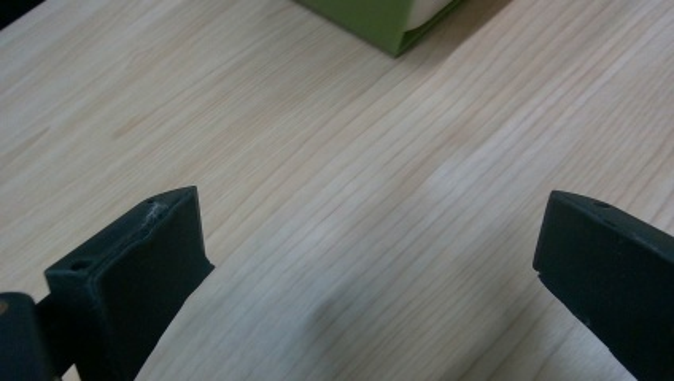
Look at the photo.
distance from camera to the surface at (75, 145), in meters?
Roughly 0.210 m
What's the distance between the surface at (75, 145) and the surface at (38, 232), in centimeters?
Roughly 5.7 cm
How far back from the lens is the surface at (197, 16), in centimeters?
Roughly 24.0 cm
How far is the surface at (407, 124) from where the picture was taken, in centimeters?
Roughly 14.9 cm
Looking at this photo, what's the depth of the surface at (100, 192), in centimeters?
Roughly 18.3 cm
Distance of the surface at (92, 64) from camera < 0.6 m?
Yes
